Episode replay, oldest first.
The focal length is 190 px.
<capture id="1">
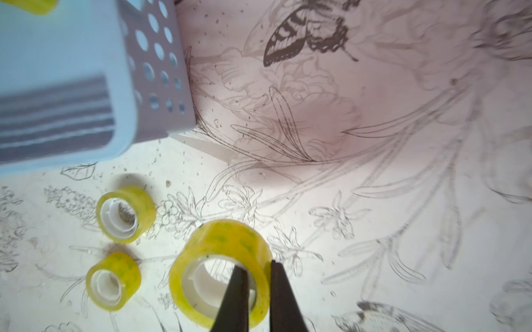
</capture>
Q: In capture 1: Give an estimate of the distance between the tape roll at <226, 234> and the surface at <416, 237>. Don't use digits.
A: sixteen centimetres
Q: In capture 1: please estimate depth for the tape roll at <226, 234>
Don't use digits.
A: nine centimetres
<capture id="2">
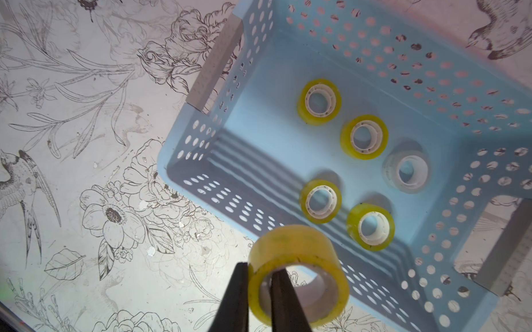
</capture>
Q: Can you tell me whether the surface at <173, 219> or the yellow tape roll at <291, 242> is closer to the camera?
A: the yellow tape roll at <291, 242>
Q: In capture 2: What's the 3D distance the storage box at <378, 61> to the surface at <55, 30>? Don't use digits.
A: forty centimetres
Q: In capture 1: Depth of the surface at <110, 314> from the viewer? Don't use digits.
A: twenty-one centimetres
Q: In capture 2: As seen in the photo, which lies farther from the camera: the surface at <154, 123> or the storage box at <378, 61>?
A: the surface at <154, 123>
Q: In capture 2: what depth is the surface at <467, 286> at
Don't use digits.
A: eighteen centimetres
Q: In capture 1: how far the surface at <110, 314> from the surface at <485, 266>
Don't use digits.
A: thirty-six centimetres
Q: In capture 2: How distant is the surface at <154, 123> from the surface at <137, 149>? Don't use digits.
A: four centimetres
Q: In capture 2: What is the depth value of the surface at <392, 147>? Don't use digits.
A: twenty-four centimetres
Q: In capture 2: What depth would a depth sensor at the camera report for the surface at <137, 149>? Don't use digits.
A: twenty-five centimetres
